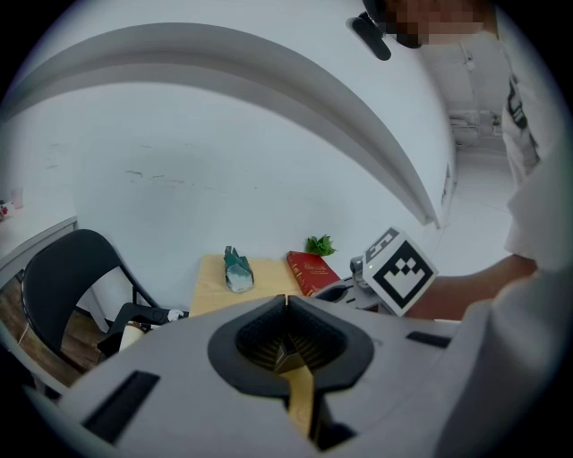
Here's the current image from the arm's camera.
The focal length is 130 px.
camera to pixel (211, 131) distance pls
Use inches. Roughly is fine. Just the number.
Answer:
15
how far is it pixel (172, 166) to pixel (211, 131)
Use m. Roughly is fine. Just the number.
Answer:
0.19
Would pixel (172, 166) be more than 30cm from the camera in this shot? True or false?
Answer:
True
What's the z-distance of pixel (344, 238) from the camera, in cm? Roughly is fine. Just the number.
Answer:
79
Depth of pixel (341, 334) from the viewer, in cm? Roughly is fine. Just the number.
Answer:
6
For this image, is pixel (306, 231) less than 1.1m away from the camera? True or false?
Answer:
True
